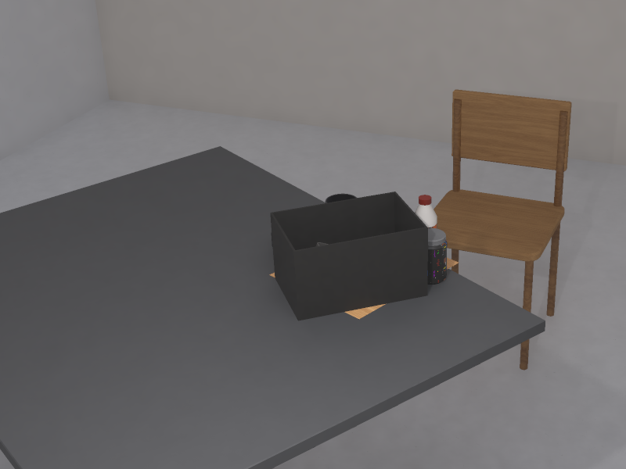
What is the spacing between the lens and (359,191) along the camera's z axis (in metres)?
5.00

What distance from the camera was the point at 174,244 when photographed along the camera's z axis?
258.7 cm

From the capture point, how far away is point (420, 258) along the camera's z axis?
7.405 ft

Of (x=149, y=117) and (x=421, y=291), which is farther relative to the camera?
(x=149, y=117)

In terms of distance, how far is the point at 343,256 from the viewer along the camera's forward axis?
7.214 ft

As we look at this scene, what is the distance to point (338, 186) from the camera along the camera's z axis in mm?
5062

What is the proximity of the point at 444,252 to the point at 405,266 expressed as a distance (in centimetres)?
11.4

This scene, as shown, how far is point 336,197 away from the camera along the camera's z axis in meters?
2.61

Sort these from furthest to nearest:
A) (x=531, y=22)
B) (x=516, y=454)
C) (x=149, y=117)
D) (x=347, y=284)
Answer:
(x=149, y=117) → (x=531, y=22) → (x=516, y=454) → (x=347, y=284)

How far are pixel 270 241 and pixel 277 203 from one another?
22.1 centimetres

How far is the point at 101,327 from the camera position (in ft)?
7.38

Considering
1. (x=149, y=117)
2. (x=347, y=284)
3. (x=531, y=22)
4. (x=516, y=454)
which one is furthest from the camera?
(x=149, y=117)

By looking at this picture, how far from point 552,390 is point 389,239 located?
1.53 meters

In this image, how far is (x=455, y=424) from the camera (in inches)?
132.39

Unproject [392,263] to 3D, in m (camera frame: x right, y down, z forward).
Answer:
(0.172, 0.064, 2.242)

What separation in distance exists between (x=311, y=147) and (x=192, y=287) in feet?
10.51

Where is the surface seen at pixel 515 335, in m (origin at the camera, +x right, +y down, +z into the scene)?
(0.420, 0.210, 2.149)

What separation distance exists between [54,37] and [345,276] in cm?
407.4

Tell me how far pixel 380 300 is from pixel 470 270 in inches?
80.66

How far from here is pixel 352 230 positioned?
2.41 m

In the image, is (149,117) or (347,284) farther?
(149,117)

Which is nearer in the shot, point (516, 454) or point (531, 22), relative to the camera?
point (516, 454)

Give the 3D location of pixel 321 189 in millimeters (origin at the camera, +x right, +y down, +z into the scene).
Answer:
(40, -219, 5038)
